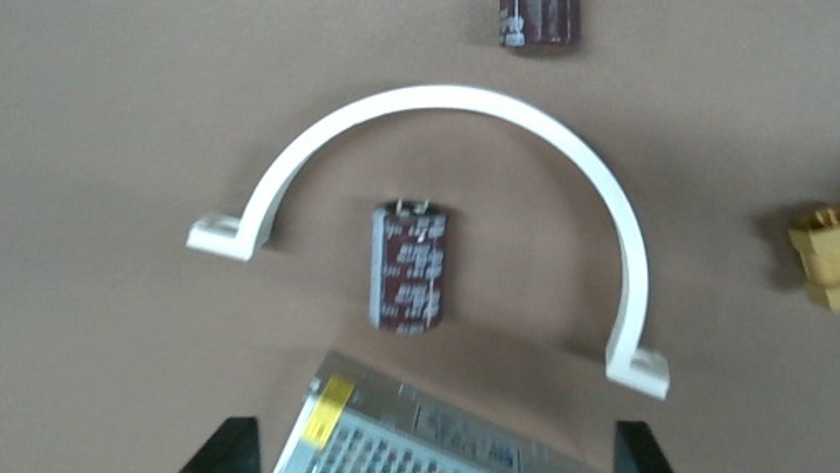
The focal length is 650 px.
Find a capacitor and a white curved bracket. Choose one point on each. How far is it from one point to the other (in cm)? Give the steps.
Capacitor: pixel (407, 226), depth ≈ 24.0 cm
White curved bracket: pixel (223, 234), depth ≈ 24.7 cm
Gap in the image plane ≈ 7.2 cm
Depth gap = 24.7 − 24.0 = 0.7 cm
Distance = √(gap in the image plane² + depth gap²) = √(7.2² + 0.7²) = 7.2 cm
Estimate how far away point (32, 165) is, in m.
0.266
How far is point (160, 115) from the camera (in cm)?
25.9
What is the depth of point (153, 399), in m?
0.291
